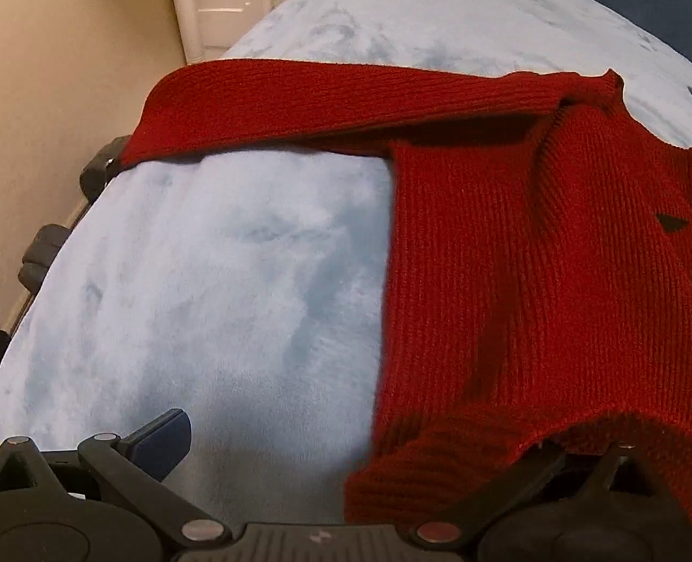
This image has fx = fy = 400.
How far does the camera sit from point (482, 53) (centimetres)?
42.8 cm.
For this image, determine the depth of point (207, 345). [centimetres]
21.2 cm.
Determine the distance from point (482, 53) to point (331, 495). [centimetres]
50.0 cm.
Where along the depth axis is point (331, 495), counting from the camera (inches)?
7.0 in.
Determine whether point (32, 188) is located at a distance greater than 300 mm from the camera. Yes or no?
Yes.
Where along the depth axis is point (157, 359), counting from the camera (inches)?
8.1 in.
